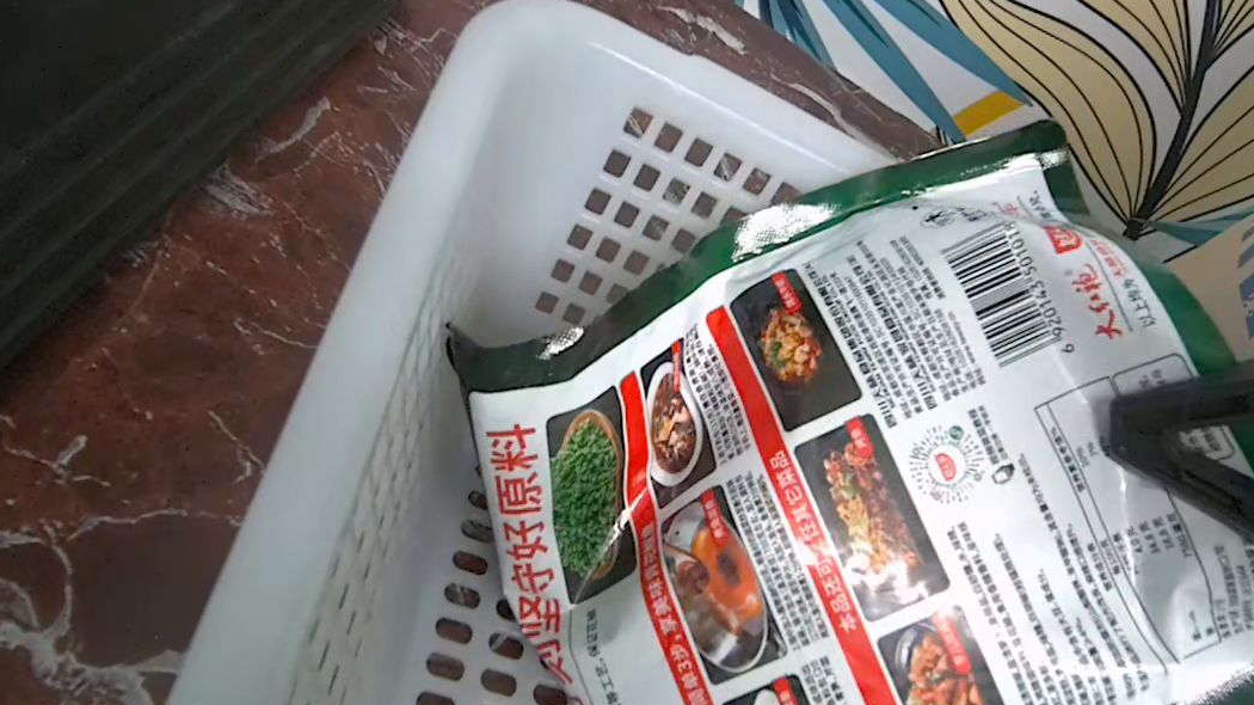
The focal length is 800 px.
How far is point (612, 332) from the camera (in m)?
0.221
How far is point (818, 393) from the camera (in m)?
0.216
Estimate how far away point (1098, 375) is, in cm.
21.1
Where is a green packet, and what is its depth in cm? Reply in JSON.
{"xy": [847, 581], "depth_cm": 20.7}
